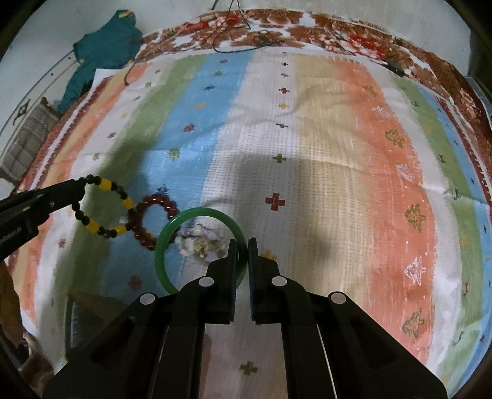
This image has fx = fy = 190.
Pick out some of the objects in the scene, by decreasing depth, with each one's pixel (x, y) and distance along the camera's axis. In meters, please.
black cable: [262, 40]; 0.430 m
dark red beaded bracelet: [135, 215]; 0.213 m

